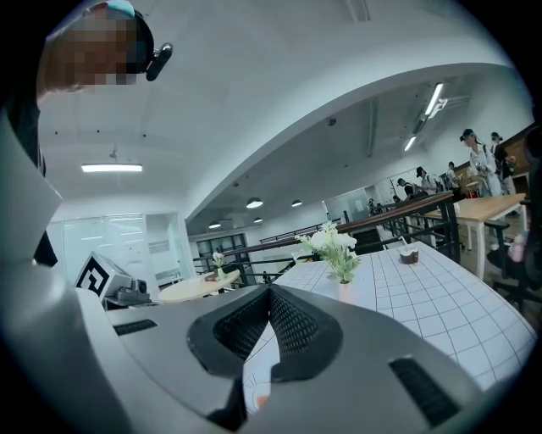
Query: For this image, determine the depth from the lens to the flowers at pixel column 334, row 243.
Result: Depth: 14.4 inches.
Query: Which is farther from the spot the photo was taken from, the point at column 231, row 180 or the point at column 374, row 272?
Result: Looks like the point at column 231, row 180.
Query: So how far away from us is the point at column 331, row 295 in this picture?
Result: Roughly 19.0 inches from the viewpoint.
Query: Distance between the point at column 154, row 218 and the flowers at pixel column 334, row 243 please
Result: Just about 165.0 inches.
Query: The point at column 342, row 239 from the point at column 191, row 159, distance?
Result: Around 147.3 inches, point to point.
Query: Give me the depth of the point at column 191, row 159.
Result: About 112.0 inches from the camera.
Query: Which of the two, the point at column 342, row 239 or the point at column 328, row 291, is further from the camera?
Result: The farther one is the point at column 328, row 291.
